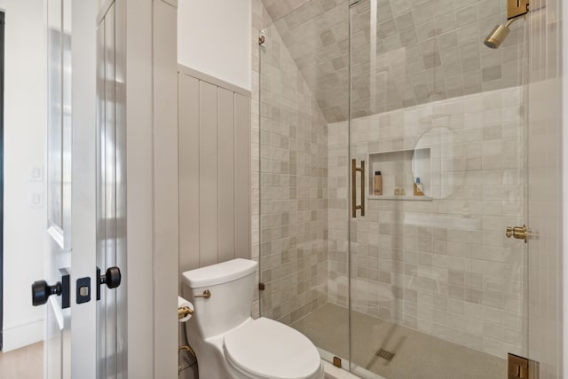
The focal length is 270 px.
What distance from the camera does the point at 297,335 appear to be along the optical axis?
4.17 feet

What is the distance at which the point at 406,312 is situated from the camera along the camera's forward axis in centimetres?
160

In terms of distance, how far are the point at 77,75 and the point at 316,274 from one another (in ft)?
5.87

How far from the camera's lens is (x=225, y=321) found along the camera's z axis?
136 cm

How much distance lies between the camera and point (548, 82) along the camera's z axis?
41 centimetres

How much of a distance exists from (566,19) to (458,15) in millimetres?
1401

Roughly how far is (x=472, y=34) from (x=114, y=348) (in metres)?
1.95

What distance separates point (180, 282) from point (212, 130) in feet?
2.85

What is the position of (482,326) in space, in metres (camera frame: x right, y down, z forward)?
(1.06, 0.73, 1.42)

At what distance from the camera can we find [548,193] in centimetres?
40

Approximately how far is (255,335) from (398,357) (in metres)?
0.85

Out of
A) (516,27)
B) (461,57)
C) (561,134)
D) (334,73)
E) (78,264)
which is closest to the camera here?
(561,134)

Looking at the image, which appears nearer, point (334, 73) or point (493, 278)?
point (493, 278)

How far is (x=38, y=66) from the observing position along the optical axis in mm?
614

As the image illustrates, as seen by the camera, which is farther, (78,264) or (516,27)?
(516,27)

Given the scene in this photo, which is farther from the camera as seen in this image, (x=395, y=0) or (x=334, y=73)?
(x=334, y=73)

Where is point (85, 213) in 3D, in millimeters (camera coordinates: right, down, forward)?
(-396, 48, 529)

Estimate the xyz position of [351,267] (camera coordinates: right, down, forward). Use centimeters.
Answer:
(43, 50, 169)

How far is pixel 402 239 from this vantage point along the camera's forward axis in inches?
65.4

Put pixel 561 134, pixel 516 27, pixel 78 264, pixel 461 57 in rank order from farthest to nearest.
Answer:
pixel 461 57 > pixel 516 27 > pixel 78 264 > pixel 561 134

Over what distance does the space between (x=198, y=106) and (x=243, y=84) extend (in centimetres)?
42

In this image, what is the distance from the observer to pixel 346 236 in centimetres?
175

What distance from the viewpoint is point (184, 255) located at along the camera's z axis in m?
1.44
